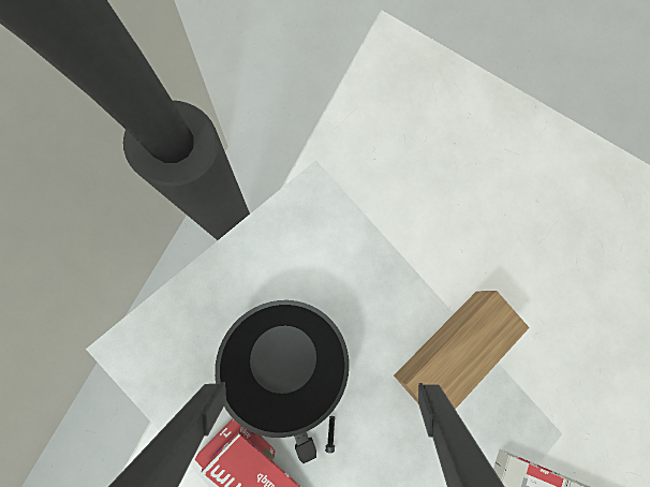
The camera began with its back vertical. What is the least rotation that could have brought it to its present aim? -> 80 degrees
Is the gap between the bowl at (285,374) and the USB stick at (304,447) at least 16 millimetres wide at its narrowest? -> Yes
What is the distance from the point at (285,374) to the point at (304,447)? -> 70 millimetres
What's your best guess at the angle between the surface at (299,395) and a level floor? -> 52 degrees
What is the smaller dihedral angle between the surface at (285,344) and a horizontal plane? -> 0 degrees
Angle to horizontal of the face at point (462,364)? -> 0 degrees
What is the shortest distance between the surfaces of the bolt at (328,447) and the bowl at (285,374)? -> 30 millimetres
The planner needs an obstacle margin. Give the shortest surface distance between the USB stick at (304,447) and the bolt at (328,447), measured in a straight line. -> 9 millimetres
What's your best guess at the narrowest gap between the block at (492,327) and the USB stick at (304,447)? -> 101 millimetres
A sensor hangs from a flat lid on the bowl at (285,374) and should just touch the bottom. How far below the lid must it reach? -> 43 millimetres
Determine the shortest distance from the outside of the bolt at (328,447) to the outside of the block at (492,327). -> 72 millimetres
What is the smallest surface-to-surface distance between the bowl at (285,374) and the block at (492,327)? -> 57 millimetres
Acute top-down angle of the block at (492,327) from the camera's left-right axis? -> 42 degrees
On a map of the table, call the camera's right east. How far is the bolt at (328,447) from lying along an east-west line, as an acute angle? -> 86 degrees
